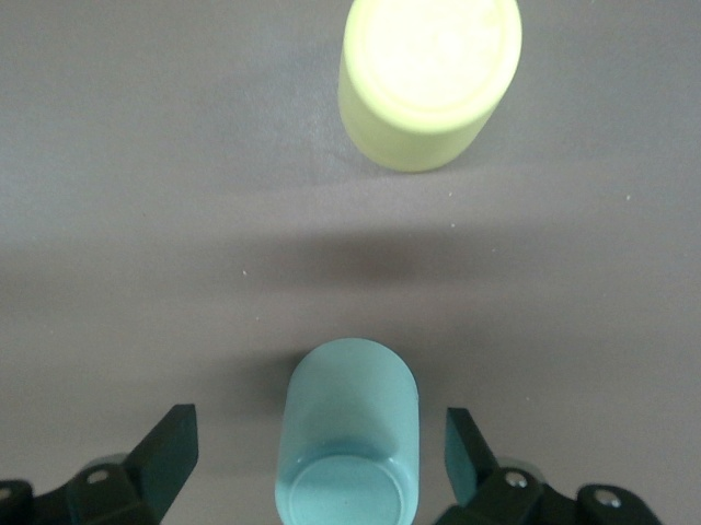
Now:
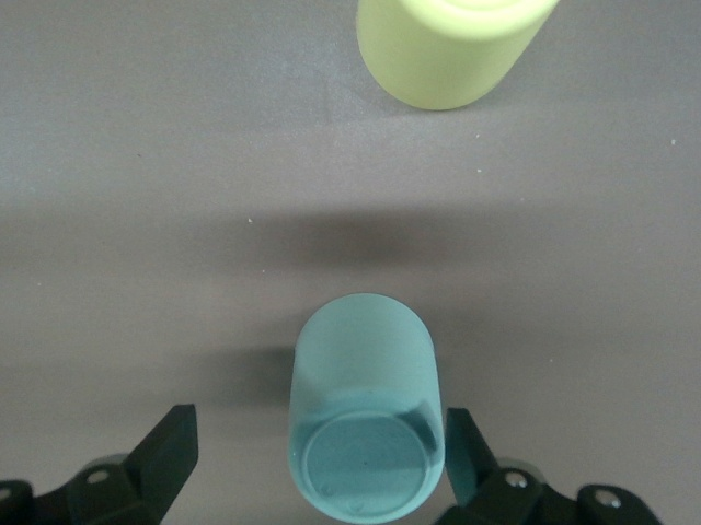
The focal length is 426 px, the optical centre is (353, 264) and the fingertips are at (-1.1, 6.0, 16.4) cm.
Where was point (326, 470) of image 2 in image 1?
[310, 509]
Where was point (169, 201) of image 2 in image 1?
[170, 253]
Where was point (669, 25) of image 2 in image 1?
[617, 97]
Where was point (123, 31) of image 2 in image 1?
[131, 107]
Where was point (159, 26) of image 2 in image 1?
[163, 103]
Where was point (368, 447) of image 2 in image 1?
[348, 488]
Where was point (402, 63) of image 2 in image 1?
[374, 141]
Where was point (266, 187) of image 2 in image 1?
[259, 240]
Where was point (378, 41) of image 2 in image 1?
[353, 121]
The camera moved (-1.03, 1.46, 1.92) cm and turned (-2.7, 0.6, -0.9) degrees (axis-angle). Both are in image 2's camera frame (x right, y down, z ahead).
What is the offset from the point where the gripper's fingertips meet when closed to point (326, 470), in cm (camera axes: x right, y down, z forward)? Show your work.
Same point in image 1: (310, 509)
Lens distortion: small, but there's too little parallax to triangulate reliably
Depth ≈ 14.5 cm
Right of the camera = (x − centre x) × depth / focal length = (326 − 353) × 14.5 / 426 = -0.9 cm
Down from the camera = (y − centre y) × depth / focal length = (470 − 264) × 14.5 / 426 = 7.0 cm
Offset = (right, down, depth) − fingertips = (-0.9, 7.0, 14.5) − (-1.1, 6.0, 16.4) = (0.2, 1.0, -1.9) cm
If I closed now, would that point be between the fingertips? yes
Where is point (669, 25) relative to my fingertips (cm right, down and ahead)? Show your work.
Same point in image 1: (617, 97)
Lens distortion: small
With the camera's turn undone = (617, 97) rotated by (2.7, -0.6, 0.9) degrees = (619, 79)
Parallax in y = 79 − 25 = 54 px
Pixels from centre = 79 − 264 = -185 px
Depth = (focal length × move down − pixels from centre × move ahead) / parallax = (426 × 1.46 − (-185) × 1.92) / 54 = (621.96 − (-355.2)) / 54 = 977.16 / 54 = 18.1 cm
Right of the camera ≈ 13.6 cm
Down from the camera ≈ -10.3 cm
Offset = (right, down, depth) − fingertips = (13.6, -10.3, 18.1) − (-1.1, 6.0, 16.4) = (14.7, -16.3, 1.7) cm
If I closed now, would that point be between the fingertips? no
